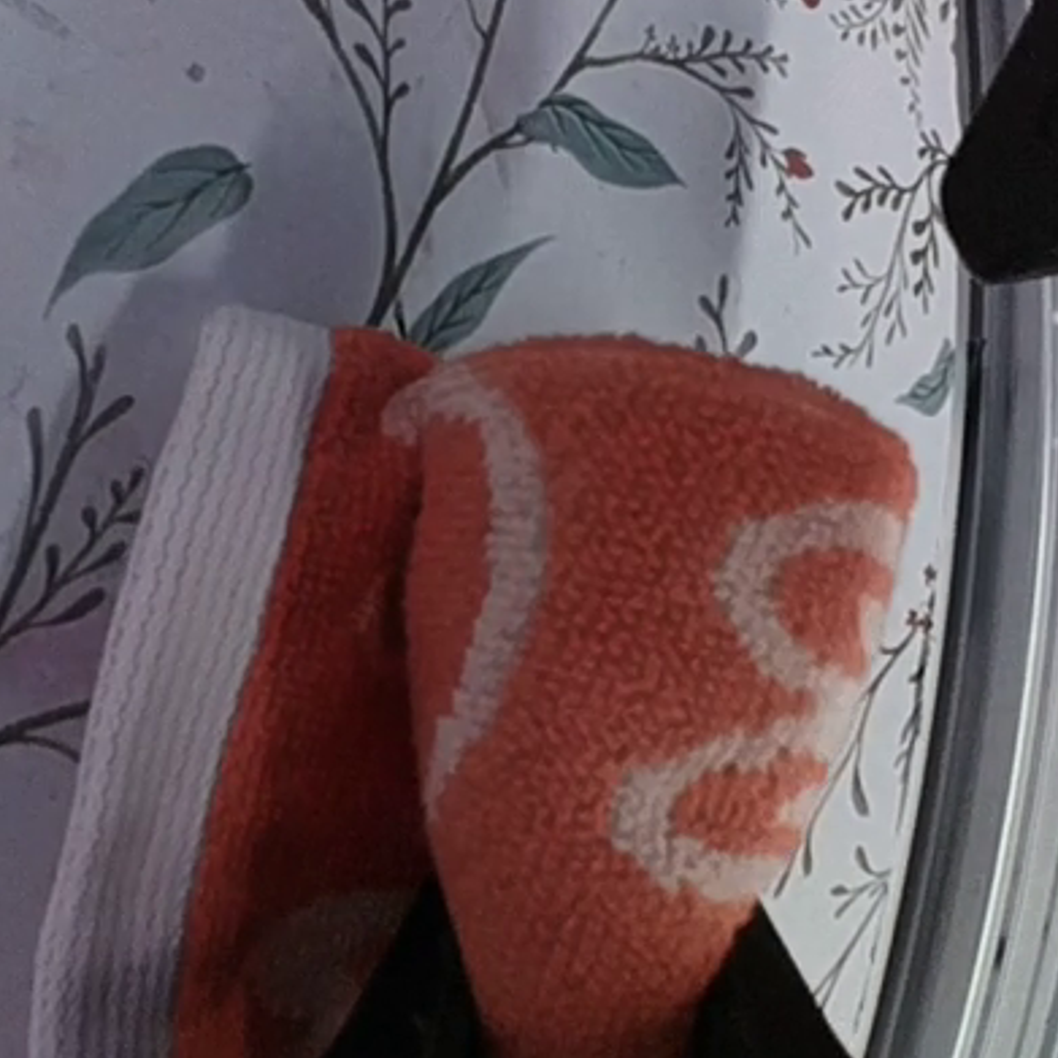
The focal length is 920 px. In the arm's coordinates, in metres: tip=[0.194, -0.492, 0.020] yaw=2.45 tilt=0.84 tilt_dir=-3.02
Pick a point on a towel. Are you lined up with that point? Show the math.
Towel: pixel (515, 621)
Where the gripper would land if lowered straight down: (492, 847)
Error right in the picture ≈ -0.023 m, after correcting for the viewing angle (in raw pixels, the point is right of the landing spot)
Error up in the picture ≈ 0.034 m
Picture right, in the arm's axes = (cos(yaw), sin(yaw)) = (cos(2.45), sin(2.45)) = (-0.770, 0.638)
Picture up, in the arm's axes = (-sin(yaw), cos(yaw)) = (-0.638, -0.770)
Move = error right × picture right + error up × picture up = -0.023 × (-0.770, 0.638) + 0.034 × (-0.638, -0.770) = (-0.004, -0.041) m
New position = tip + move = (0.194, -0.492) + (-0.004, -0.041) = (0.190, -0.533) m
Distance to move = √((-0.004)² + (-0.041)²) = 0.041 m
Lined up (within 0.02 m)? 0.041 ≥ 0.02, so no
